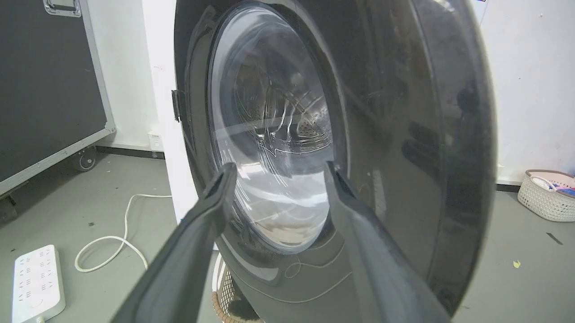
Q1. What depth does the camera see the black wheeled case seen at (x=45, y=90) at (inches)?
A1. 29.8 inches or so.

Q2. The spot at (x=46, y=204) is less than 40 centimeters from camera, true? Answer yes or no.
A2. no

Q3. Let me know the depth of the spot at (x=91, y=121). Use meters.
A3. About 0.974 meters from the camera.

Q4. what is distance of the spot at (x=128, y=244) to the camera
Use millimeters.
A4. I'd say 674 millimeters.

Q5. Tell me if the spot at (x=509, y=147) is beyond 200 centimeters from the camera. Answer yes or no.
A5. no

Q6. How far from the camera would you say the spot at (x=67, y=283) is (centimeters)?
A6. The camera is 55.3 centimeters from the spot at (x=67, y=283).

